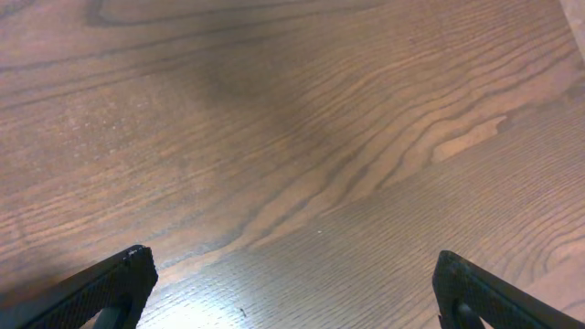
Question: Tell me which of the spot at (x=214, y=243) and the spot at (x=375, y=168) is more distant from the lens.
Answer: The spot at (x=375, y=168)

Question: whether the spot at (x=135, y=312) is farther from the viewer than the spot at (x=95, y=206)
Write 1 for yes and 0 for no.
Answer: 0

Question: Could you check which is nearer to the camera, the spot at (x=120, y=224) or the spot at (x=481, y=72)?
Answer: The spot at (x=120, y=224)

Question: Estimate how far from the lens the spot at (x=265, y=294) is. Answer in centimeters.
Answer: Approx. 28.7cm

